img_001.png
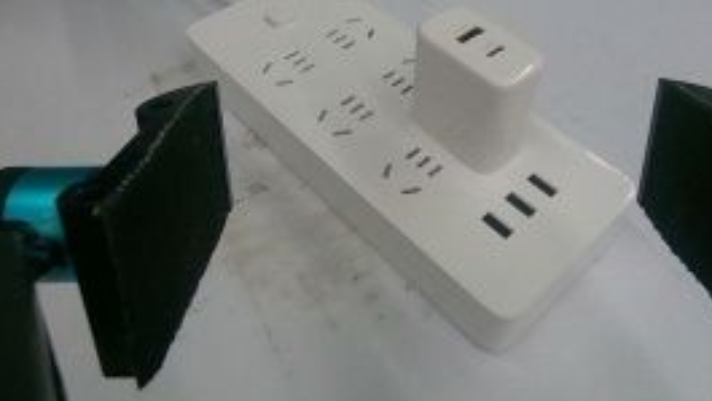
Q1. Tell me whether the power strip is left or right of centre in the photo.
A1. right

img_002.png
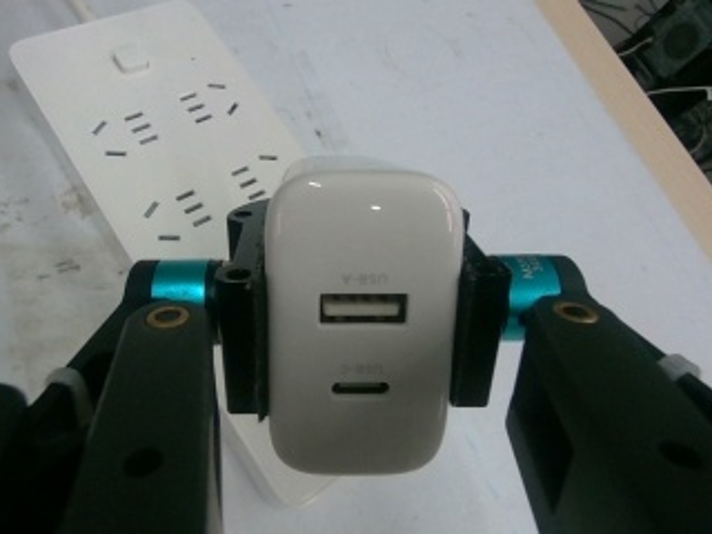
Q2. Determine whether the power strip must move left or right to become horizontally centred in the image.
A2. right

